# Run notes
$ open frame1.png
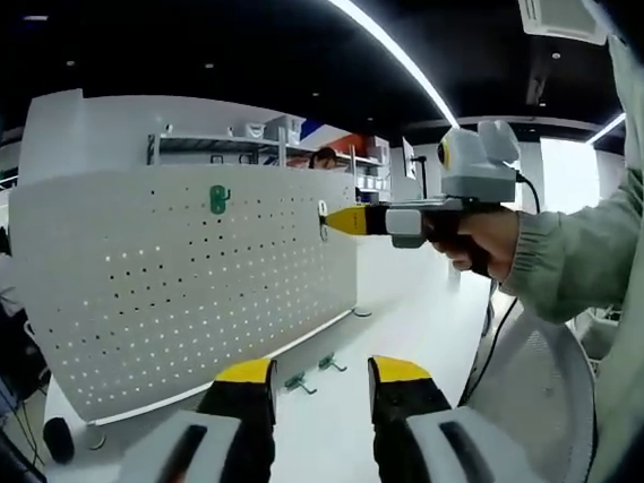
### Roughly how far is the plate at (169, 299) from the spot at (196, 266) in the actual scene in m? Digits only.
0.07

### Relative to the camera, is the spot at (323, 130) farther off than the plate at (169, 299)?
yes

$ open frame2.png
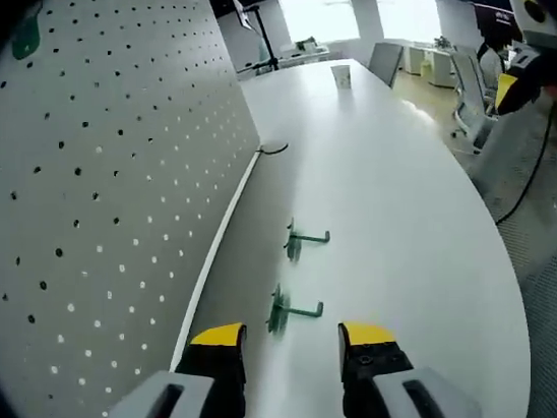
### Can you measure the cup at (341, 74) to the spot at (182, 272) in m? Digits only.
0.75

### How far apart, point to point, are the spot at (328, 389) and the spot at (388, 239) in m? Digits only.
0.15

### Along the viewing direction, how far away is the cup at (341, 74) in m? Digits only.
0.62

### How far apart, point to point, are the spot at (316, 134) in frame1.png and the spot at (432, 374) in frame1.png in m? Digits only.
4.36

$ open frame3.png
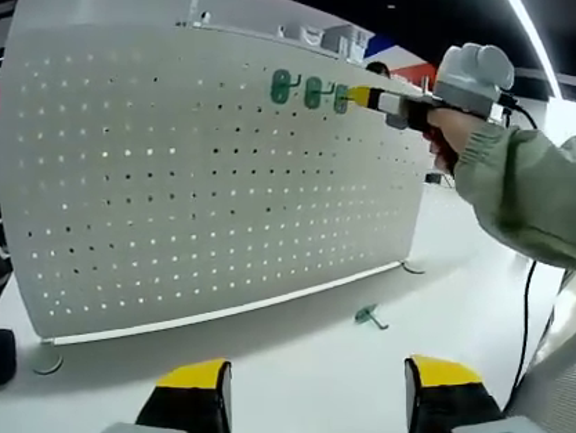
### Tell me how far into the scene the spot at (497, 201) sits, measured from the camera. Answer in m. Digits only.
0.21

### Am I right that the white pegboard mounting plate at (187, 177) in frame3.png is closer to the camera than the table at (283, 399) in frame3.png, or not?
no

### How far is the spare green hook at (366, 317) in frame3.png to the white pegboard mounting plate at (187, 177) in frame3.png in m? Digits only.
0.32

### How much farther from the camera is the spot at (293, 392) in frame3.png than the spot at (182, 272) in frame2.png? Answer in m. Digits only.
0.08

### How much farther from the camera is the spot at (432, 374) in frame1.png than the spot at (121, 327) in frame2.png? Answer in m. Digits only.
0.23

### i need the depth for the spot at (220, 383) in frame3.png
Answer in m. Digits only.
0.08

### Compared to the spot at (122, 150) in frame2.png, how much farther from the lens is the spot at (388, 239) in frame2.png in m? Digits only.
0.06

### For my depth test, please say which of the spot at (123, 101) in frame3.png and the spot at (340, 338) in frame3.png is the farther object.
spot at (340, 338) in frame3.png

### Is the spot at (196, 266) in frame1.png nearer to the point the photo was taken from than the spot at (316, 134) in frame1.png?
yes

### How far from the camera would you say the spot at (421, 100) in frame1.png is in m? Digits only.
3.54

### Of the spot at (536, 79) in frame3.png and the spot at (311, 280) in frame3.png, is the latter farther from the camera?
no

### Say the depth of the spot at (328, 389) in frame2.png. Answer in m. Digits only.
0.12

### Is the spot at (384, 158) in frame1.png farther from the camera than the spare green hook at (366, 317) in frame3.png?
yes

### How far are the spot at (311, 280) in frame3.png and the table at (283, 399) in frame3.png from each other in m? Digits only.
0.23

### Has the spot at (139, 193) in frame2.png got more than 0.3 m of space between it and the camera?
no

